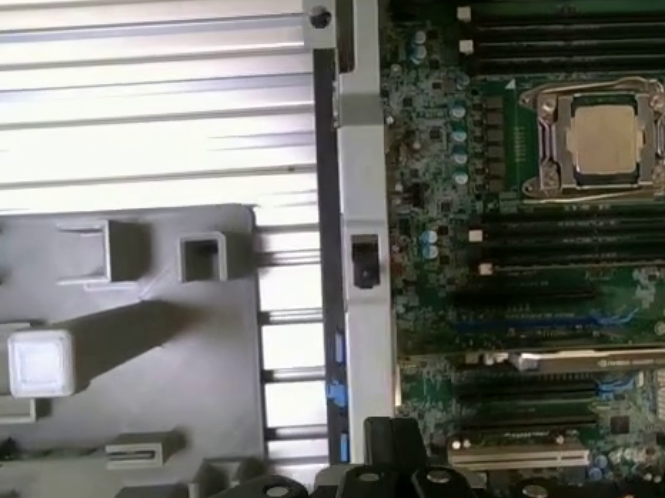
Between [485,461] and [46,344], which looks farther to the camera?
[485,461]

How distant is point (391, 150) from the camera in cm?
35.7

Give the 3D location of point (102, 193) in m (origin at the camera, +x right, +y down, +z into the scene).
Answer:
(-0.154, -0.037, 0.381)

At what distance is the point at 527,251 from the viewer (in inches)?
13.86

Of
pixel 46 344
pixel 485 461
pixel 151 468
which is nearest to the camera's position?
pixel 46 344

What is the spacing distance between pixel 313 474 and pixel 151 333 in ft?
0.472

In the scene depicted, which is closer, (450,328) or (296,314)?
(450,328)

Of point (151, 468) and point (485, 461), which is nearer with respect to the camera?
point (485, 461)

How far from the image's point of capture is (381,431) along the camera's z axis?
13.7 centimetres

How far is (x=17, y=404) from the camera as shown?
36.6 centimetres

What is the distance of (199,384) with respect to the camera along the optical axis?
1.229 ft

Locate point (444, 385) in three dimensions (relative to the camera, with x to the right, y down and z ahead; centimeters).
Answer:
(7.2, 8.8, 35.6)

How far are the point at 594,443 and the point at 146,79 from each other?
1.245 feet

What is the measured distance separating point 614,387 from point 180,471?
0.287m

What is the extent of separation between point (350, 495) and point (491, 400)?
277 millimetres

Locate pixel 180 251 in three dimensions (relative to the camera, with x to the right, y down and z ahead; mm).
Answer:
(-90, 2, 337)

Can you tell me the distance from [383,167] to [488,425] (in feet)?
0.718

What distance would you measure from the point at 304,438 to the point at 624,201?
0.855ft

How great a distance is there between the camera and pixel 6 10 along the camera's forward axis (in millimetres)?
386

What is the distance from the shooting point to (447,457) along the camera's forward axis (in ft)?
1.156

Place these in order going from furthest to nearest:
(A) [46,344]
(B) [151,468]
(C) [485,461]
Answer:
(B) [151,468] > (C) [485,461] > (A) [46,344]

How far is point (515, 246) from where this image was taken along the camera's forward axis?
35.1 centimetres

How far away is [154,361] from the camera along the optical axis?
1.228ft
